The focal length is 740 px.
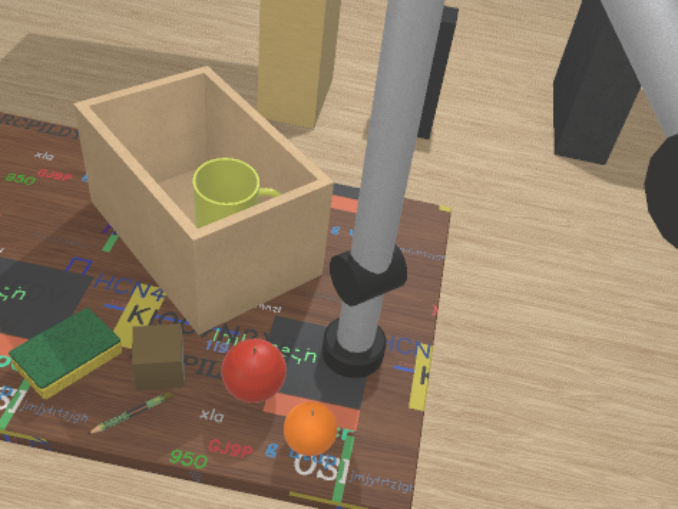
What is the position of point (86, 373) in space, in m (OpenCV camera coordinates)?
(-0.302, 0.143, 0.905)

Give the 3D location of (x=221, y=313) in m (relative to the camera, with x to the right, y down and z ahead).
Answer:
(-0.152, 0.076, 0.969)

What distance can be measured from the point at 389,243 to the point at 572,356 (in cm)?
120.8

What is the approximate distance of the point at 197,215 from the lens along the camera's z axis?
0.98 m

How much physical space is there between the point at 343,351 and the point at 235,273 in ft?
0.55

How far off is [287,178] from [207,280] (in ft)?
0.62

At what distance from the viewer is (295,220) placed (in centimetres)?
94.4

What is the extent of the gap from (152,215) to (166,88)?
0.752ft

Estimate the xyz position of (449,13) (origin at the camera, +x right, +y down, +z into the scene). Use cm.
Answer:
(32.1, -69.7, 217.6)

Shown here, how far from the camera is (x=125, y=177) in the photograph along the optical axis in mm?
950

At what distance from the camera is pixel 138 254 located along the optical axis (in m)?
1.04

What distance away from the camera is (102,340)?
2.993ft

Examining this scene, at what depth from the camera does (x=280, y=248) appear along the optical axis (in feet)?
3.15

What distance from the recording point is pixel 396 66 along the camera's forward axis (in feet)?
2.13

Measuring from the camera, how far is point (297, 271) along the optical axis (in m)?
1.02

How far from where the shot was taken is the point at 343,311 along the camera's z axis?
0.90 metres
